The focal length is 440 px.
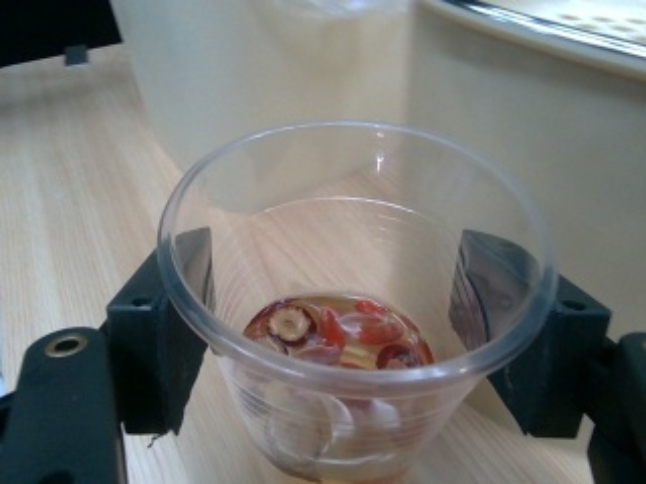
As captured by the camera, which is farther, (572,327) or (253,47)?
(253,47)

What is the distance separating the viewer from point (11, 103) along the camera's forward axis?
34.2 centimetres

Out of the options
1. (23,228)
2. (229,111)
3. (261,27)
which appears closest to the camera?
(261,27)

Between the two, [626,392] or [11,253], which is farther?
[11,253]

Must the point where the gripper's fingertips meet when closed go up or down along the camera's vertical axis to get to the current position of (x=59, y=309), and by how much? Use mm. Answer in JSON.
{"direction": "down", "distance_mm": 23}

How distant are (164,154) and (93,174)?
0.047 meters

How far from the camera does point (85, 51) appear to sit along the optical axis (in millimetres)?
420

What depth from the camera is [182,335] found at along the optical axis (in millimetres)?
79

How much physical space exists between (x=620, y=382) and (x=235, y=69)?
18.0 centimetres

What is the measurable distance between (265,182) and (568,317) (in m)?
0.078

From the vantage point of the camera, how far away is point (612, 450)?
2.75 inches

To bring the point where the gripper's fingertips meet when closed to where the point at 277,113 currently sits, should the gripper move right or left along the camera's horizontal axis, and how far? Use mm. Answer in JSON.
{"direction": "left", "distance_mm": 22}

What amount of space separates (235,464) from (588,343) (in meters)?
0.122

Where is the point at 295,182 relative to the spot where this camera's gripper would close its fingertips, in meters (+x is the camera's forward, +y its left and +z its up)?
(0.014, 0.008, 0.026)

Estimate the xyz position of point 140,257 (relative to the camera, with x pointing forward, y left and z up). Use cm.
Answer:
(22.1, 9.5, -0.8)

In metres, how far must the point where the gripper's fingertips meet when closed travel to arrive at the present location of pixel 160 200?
0.175

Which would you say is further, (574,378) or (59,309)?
(59,309)

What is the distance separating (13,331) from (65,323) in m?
0.023

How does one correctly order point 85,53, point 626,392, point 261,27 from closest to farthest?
point 626,392
point 261,27
point 85,53

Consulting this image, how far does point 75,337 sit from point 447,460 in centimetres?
13.6

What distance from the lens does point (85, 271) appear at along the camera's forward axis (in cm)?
21.3

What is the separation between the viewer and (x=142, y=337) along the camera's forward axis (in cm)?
7.0

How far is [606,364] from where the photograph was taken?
0.245ft

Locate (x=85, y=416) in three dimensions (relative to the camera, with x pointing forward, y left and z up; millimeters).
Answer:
(51, 29, -21)

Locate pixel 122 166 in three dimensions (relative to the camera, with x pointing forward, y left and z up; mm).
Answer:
(279, 133, 50)

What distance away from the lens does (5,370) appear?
17.3 cm

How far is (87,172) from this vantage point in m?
0.274
